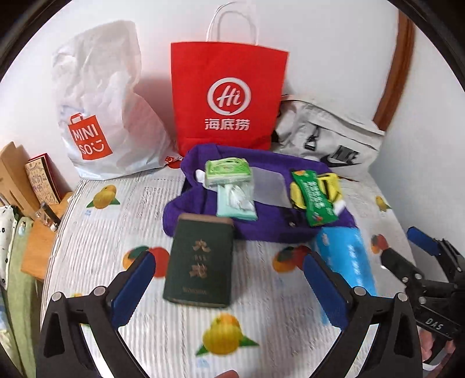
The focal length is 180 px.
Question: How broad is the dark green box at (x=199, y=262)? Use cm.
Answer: 7.6cm.

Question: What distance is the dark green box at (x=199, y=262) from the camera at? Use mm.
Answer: 201mm.

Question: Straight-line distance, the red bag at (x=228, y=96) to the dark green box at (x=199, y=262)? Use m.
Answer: 0.303m.

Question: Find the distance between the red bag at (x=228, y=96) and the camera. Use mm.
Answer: 310mm.

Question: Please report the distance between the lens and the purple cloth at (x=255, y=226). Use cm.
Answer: 27.2cm.

